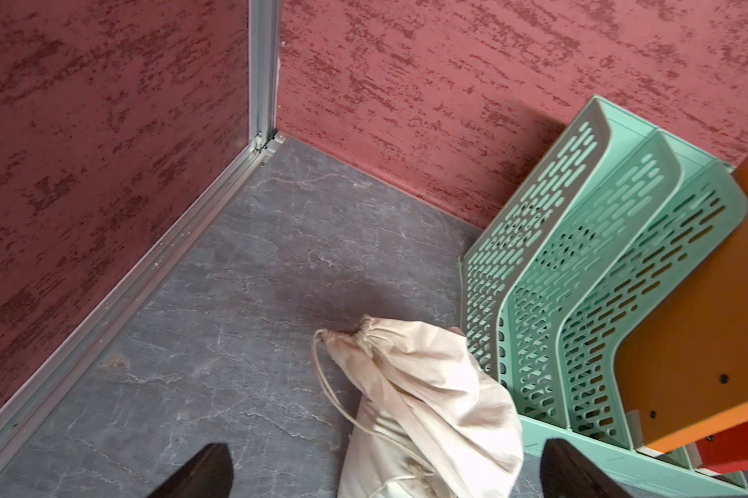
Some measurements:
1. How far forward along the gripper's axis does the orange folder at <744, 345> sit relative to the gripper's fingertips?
approximately 151 mm
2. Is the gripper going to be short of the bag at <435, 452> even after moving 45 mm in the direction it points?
yes
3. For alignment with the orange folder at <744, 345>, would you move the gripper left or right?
right
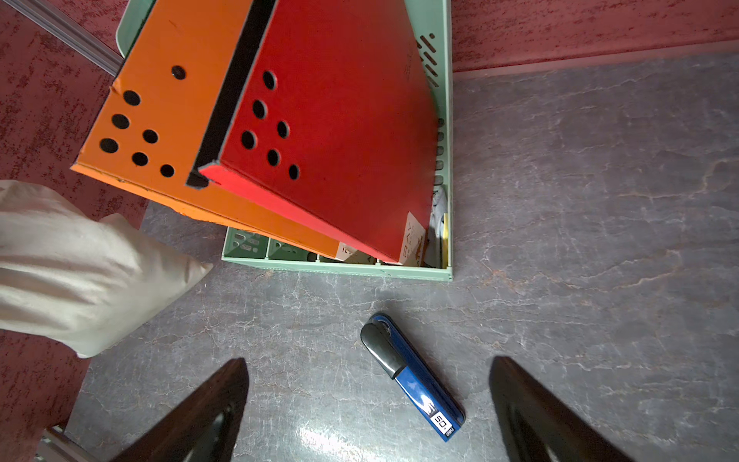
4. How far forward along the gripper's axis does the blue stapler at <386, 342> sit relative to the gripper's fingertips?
approximately 157 mm
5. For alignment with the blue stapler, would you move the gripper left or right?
right
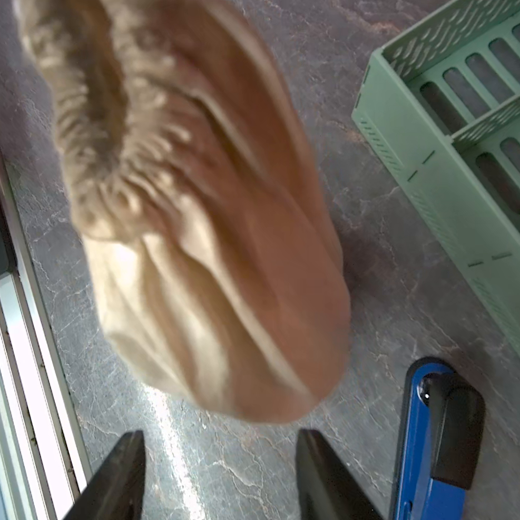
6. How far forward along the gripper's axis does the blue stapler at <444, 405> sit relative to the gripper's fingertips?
approximately 113 mm
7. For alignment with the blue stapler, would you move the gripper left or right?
right
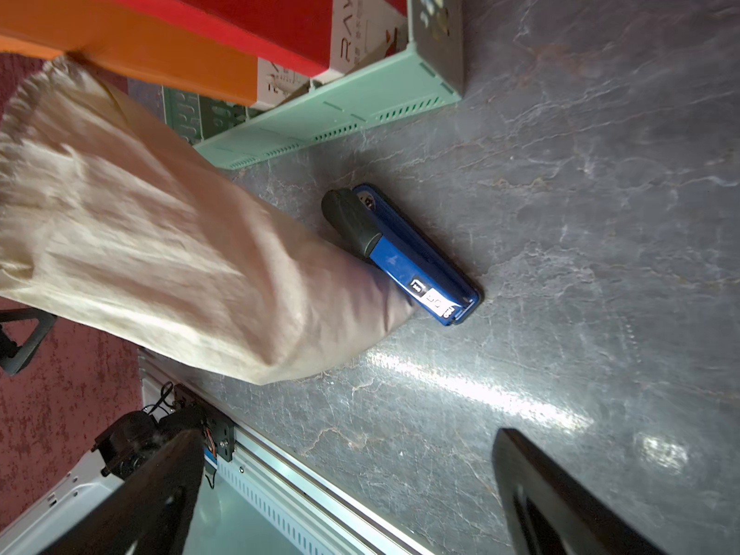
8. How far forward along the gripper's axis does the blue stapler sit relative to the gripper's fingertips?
approximately 174 mm
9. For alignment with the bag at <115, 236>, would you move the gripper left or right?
left
